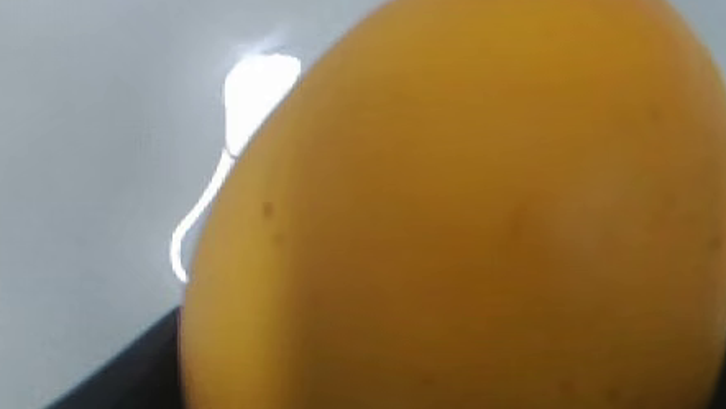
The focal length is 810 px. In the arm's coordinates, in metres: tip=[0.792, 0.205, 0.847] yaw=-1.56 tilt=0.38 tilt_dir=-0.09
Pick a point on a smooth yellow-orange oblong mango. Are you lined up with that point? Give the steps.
Smooth yellow-orange oblong mango: at (465, 273)
Spot straight below the gripper: (440, 385)
Error right in the picture ≈ -0.001 m
Error up in the picture ≈ 0.023 m
Picture right, in the arm's axes = (cos(yaw), sin(yaw)) = (cos(-1.56), sin(-1.56)) = (0.011, -1.000)
Picture up, in the arm's axes = (-sin(yaw), cos(yaw)) = (1.000, 0.011)
Move = error right * picture right + error up * picture up = -0.001 * (0.011, -1.000) + 0.023 * (1.000, 0.011) = (0.023, 0.001) m
Target = tip + move = (0.792, 0.205) + (0.023, 0.001) = (0.815, 0.206) m
Length of the move = sqrt(0.023^2 + 0.001^2) = 0.023 m
Lined up (within 0.02 m)? 0.023 >= 0.02, so no
